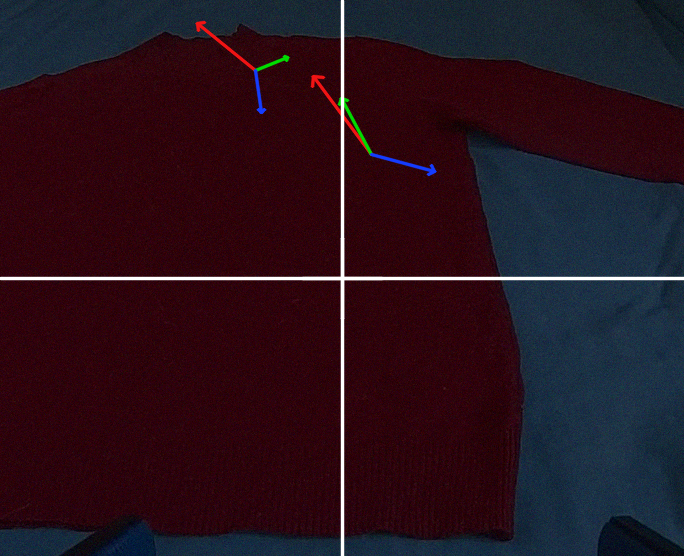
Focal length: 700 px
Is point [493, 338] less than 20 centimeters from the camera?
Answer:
No
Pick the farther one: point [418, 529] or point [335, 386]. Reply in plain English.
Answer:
Point [335, 386].
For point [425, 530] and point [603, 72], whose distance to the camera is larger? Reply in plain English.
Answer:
point [603, 72]
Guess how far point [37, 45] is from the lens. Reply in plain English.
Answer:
I'd estimate 88.8 centimeters.
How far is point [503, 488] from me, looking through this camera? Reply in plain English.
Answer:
Around 32.6 centimeters.
